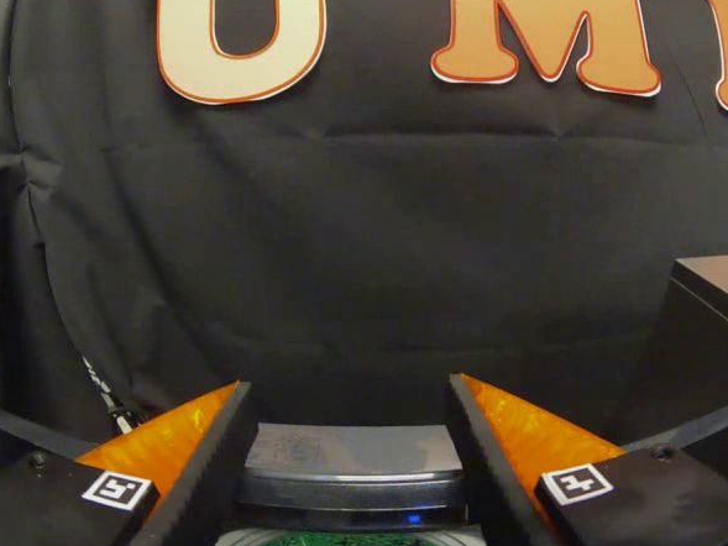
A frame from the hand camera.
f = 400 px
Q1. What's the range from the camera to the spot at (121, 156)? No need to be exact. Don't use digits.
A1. sixty-three centimetres

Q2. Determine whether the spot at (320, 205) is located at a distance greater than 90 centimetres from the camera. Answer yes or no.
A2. no

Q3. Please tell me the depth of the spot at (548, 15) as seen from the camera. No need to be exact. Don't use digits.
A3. forty-five centimetres

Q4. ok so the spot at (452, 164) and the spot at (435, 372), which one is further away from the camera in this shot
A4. the spot at (435, 372)

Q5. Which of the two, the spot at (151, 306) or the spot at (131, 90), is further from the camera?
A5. the spot at (151, 306)

